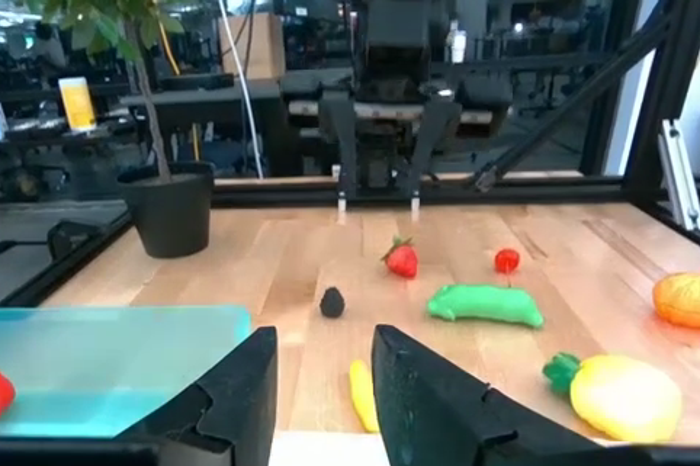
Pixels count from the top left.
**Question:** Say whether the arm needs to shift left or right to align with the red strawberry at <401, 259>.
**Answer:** right

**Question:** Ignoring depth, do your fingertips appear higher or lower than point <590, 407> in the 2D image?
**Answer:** higher

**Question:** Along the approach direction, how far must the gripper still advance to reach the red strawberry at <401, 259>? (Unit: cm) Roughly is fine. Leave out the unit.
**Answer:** 38

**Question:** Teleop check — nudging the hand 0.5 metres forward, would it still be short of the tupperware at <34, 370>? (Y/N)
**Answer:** N

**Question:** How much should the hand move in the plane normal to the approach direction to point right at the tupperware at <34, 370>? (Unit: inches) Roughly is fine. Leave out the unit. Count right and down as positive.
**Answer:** [-8, 6]

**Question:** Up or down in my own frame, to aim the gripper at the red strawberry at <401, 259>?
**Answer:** down

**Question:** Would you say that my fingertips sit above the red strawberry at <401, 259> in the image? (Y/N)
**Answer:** N

